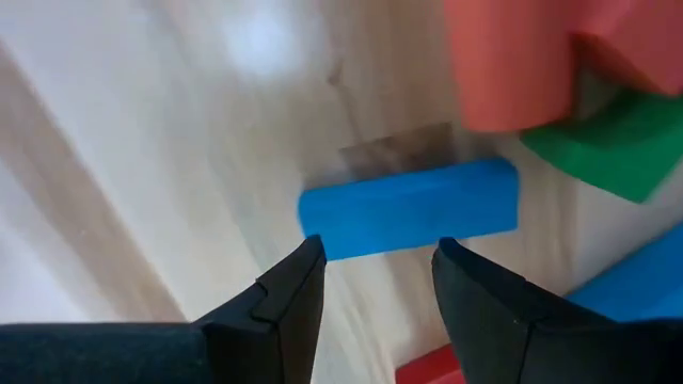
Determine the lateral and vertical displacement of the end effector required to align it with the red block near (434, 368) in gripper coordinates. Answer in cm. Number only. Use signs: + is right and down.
[3.3, 8.0]

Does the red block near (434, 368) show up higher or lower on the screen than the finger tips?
lower

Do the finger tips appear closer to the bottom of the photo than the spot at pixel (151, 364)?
no

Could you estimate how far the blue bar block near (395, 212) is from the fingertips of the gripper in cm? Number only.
1.7

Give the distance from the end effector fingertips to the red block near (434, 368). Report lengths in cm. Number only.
9.2

